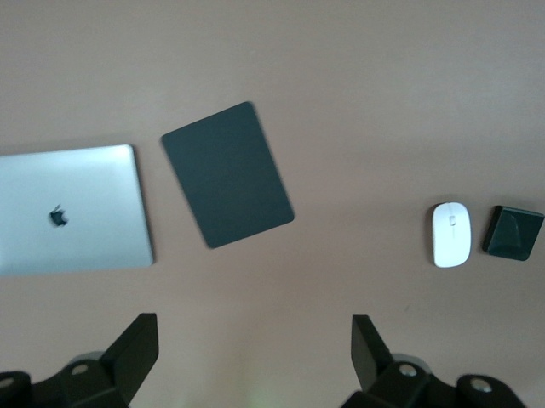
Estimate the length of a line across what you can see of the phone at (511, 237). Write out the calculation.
Real size ≈ 8.6 cm
Edges: (504, 258), (521, 209)
Size in pixels = √((521 - 504)² + (258 - 209)²) = 52 px
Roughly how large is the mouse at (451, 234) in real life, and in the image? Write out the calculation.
Real size ≈ 11.1 cm
Edges: (451, 202), (451, 267)
Size in pixels = 267 - 202 = 65 px
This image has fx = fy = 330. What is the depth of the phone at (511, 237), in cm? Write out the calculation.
Depth = focal length × real size / size in pixels = 330 × 8.6 / 52 = 54.6 cm
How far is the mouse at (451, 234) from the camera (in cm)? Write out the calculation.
Depth = focal length × real size / size in pixels = 330 × 11.1 / 65 = 56.4 cm
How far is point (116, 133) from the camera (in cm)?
53.7
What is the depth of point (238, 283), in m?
0.591
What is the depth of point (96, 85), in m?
0.520
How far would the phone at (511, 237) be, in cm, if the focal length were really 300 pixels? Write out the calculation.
Depth = focal length × real size / size in pixels = 300 × 8.6 / 52 = 49.6 cm
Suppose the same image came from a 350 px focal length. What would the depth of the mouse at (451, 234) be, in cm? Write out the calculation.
Depth = focal length × real size / size in pixels = 350 × 11.1 / 65 = 59.8 cm
